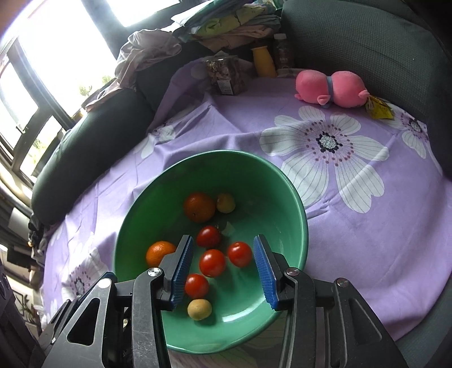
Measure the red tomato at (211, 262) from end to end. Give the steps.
Physical size ≈ 2.9 cm
Edges: (198, 264), (225, 261)
Apparent size = √((225 - 198)² + (264 - 261)²) = 27 px
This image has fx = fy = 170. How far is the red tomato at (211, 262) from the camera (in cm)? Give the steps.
Distance from the camera = focal length × physical size / apparent size = 170 × 2.9 / 27 = 18.3 cm
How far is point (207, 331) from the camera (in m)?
0.133
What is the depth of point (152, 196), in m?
0.215
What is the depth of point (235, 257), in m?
0.170
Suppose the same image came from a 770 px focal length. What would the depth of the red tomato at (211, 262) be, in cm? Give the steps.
Distance from the camera = focal length × physical size / apparent size = 770 × 2.9 / 27 = 82.7 cm
